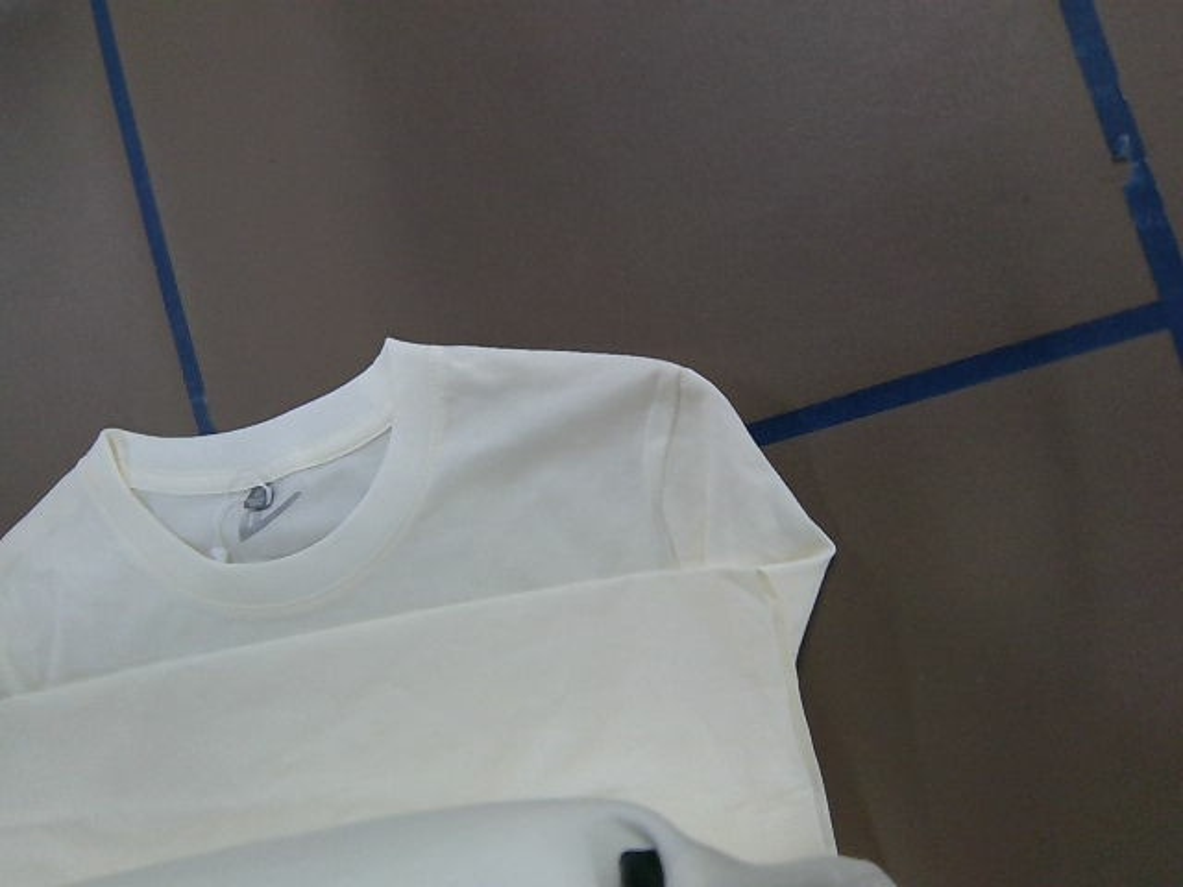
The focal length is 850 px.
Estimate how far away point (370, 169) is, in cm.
38.3
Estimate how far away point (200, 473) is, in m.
0.407
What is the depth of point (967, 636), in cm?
30.6
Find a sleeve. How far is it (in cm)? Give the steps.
Pixel: (729, 509)
Edges: (676, 555), (780, 479)
Apparent size = sqrt((780 - 676)^2 + (555 - 479)^2) = 129 px
True size ≈ 5.1 cm
Depth = focal length * true size / apparent size = 850 * 5.1 / 129 = 33.6 cm
